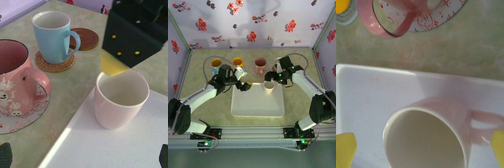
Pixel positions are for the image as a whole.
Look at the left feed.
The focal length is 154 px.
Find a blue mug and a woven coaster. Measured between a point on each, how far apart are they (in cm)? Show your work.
Blue mug: pixel (54, 41), depth ≈ 33.3 cm
Woven coaster: pixel (54, 68), depth ≈ 39.2 cm
Difference across the image ≈ 5.0 cm
Depth difference = 39.2 - 33.3 = 5.9 cm
Straight-line distance = sqrt(difference across the image^2 + depth difference^2) = sqrt(5.0^2 + 5.9^2) = 7.7 cm
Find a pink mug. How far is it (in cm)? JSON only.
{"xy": [7, 78], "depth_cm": 22.0}
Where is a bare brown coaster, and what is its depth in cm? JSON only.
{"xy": [83, 39], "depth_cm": 47.3}
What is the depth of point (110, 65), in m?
0.17
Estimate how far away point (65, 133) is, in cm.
28.3
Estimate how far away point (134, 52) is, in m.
0.15
